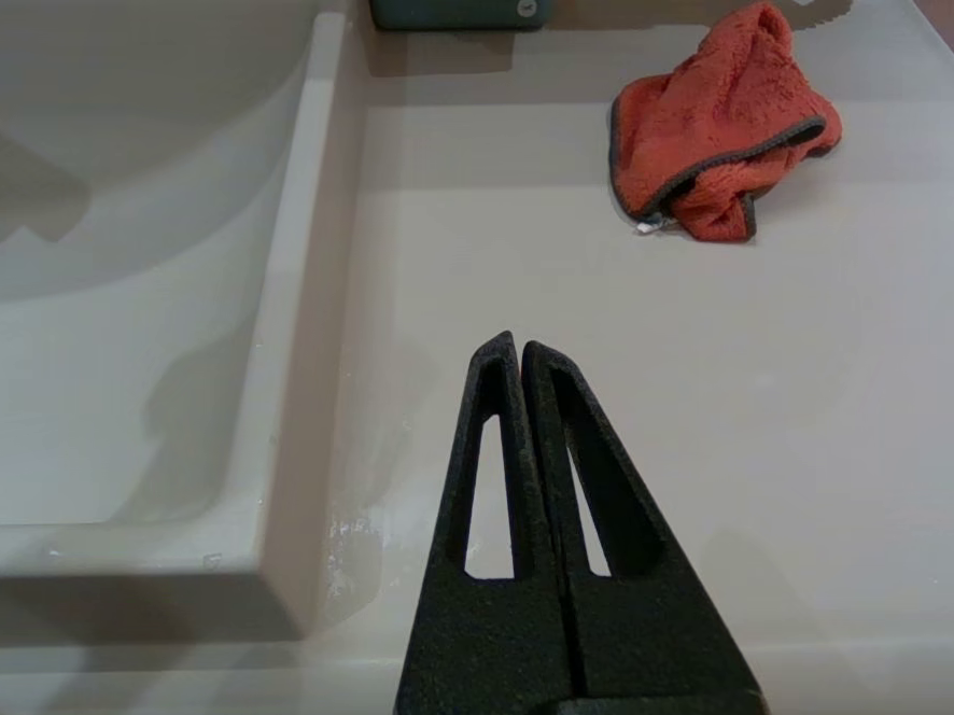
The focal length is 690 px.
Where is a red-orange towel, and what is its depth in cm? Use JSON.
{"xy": [717, 125], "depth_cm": 33.4}
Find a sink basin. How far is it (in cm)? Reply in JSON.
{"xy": [62, 149], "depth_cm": 42.1}
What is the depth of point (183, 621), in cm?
21.7
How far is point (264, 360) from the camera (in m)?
0.233
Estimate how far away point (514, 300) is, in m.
0.318
